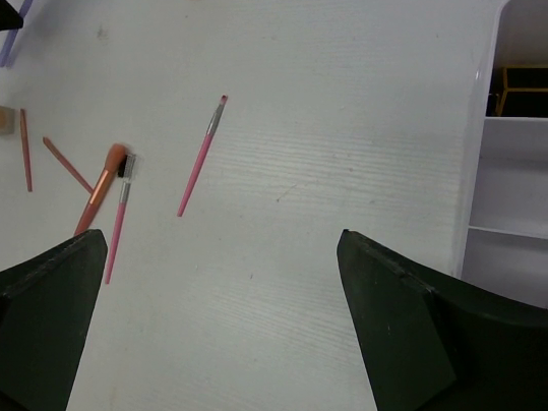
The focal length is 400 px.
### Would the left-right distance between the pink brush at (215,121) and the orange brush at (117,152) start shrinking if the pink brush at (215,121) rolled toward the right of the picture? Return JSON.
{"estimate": "no"}

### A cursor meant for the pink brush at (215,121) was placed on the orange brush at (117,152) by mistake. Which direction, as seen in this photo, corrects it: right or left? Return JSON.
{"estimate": "right"}

